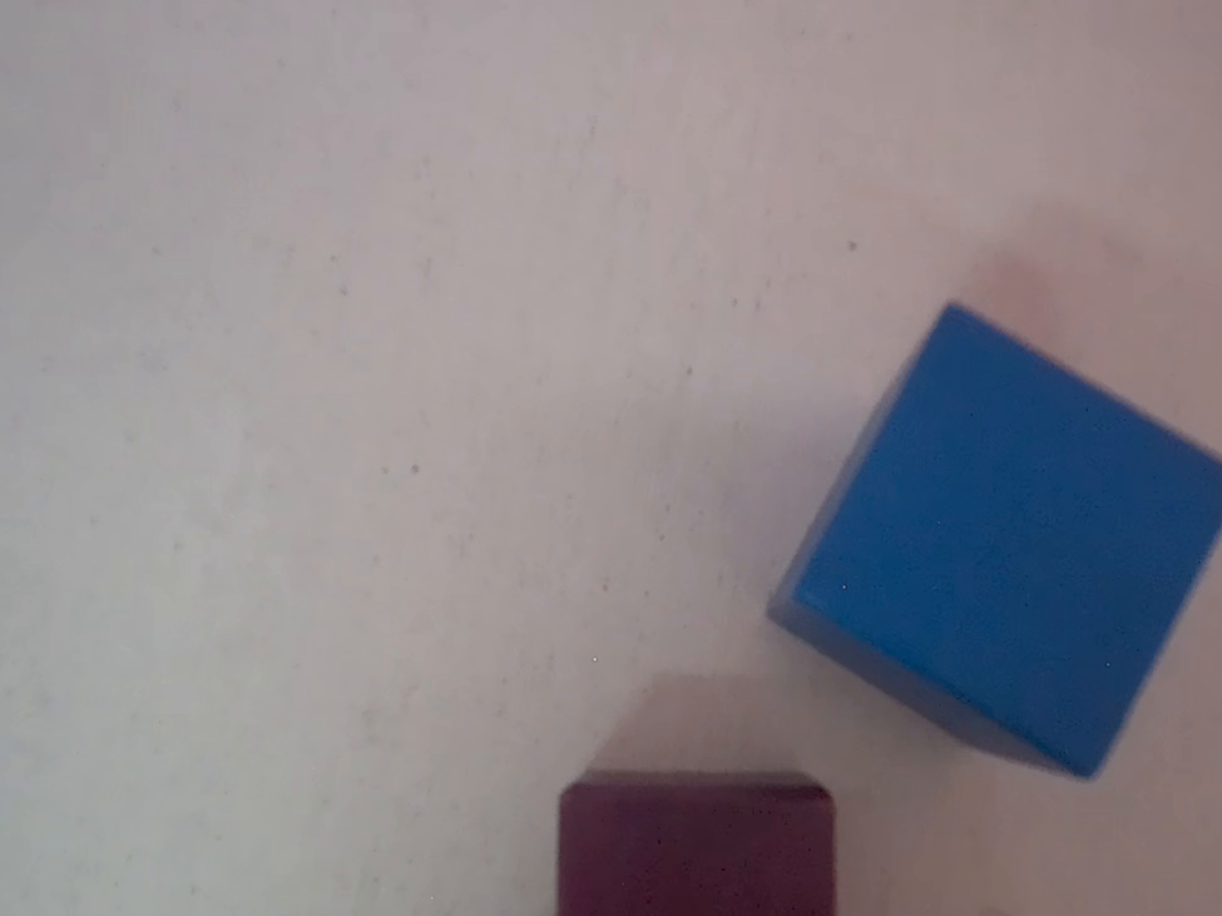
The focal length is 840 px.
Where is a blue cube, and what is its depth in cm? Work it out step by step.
Pixel: (1014, 536)
Endpoints: (849, 456), (1166, 643)
Span in the image = √((1166 - 849)² + (643 - 456)²) = 368 px
Actual span ≈ 3.2 cm
Distance = focal length · actual span / span in the image = 840 · 3.2 / 368 = 7.3 cm
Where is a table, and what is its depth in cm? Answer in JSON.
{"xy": [29, 352], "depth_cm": 11.1}
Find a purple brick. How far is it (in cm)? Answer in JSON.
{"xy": [694, 912], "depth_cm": 8.3}
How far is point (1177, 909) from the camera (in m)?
0.101
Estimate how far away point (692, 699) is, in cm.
10.5
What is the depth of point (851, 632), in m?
0.076
